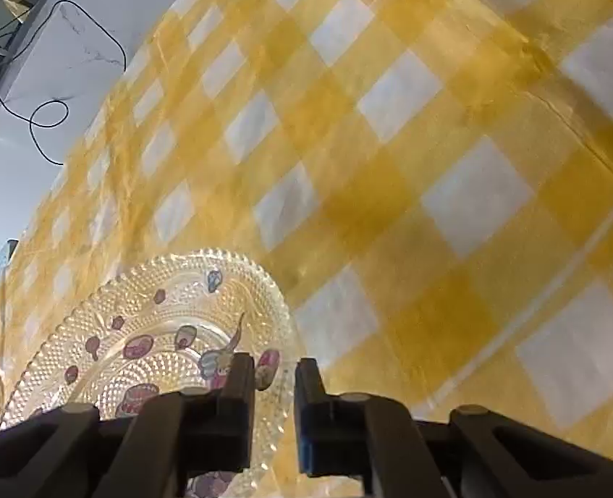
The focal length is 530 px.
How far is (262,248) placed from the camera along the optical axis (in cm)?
21.7

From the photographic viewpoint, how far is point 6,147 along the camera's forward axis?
4.462 ft

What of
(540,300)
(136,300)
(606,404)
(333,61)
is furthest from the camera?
(333,61)

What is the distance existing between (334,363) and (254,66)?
0.16m

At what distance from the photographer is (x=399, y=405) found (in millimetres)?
95

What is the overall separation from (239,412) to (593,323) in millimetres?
89

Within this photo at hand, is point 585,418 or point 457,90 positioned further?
point 457,90

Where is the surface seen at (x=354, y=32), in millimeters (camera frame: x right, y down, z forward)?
(21, -90, 214)

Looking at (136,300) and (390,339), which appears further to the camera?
(136,300)

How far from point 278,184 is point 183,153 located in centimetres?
8.5

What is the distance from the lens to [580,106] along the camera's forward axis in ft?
0.45

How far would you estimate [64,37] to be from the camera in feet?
3.99

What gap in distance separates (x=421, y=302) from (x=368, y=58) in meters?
0.10

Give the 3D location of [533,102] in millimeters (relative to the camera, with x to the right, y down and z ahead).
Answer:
(69, -44, 149)

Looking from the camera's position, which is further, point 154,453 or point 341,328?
point 341,328

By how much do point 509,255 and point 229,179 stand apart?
14.1 cm

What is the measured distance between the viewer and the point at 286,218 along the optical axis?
21.2cm

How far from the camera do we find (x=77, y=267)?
0.34m

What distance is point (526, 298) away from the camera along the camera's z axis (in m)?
0.14

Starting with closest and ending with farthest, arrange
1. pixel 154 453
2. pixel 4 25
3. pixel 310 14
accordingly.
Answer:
pixel 154 453 → pixel 310 14 → pixel 4 25

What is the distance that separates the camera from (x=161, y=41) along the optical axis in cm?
35.4

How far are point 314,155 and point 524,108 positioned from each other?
87 millimetres

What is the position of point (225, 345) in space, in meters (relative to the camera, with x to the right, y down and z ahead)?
(-0.026, 0.031, 0.170)
